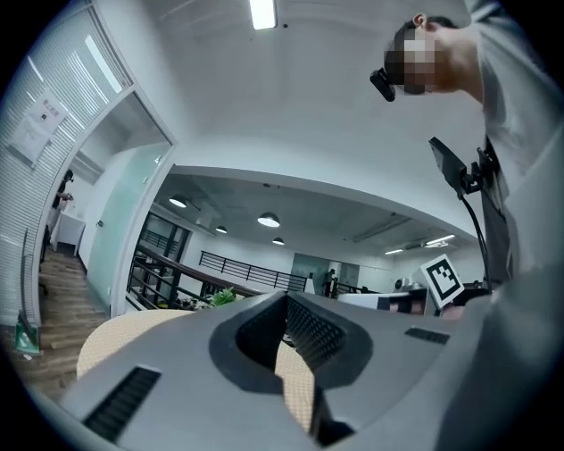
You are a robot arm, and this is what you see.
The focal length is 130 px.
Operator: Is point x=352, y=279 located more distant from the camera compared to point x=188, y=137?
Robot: Yes
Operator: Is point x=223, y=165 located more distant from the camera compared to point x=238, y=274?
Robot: No
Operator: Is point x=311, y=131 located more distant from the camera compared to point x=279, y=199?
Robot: No
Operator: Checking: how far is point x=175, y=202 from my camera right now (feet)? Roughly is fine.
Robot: 11
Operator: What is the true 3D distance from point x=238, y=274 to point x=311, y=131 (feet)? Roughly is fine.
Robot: 23
